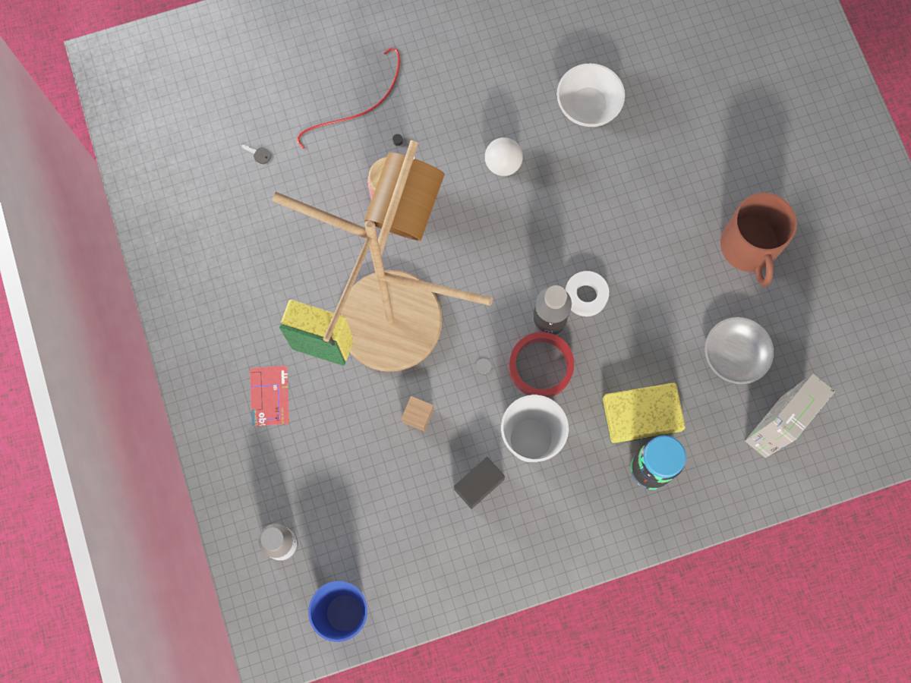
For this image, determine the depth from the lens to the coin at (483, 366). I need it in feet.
5.8 feet
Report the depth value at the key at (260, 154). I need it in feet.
6.1 feet
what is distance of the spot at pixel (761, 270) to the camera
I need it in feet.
5.8 feet
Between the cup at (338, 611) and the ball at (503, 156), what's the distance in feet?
2.3 feet
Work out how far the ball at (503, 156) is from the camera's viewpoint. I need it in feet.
5.9 feet
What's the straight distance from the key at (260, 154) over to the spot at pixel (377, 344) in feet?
1.2 feet
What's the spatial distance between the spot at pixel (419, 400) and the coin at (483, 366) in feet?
0.4 feet
